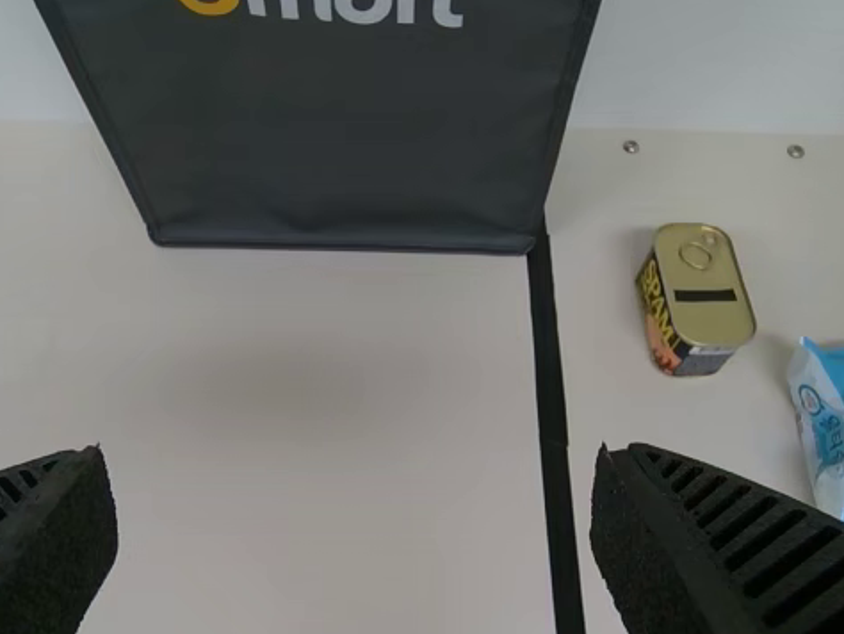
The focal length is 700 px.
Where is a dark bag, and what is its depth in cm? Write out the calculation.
Pixel: (266, 120)
Edges: (97, 123), (565, 123)
Apparent size = 565 - 97 = 468 px
Real size ≈ 29.6 cm
Distance = focal length × real size / apparent size = 700 × 29.6 / 468 = 44.3 cm
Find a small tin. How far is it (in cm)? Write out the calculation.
Pixel: (693, 292)
Edges: (675, 225), (712, 373)
Apparent size = √((712 - 675)² + (373 - 225)²) = 153 px
Real size ≈ 10.9 cm
Distance = focal length × real size / apparent size = 700 × 10.9 / 153 = 49.9 cm
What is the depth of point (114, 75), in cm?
41.0
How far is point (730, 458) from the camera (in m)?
0.471
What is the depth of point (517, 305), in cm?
52.2
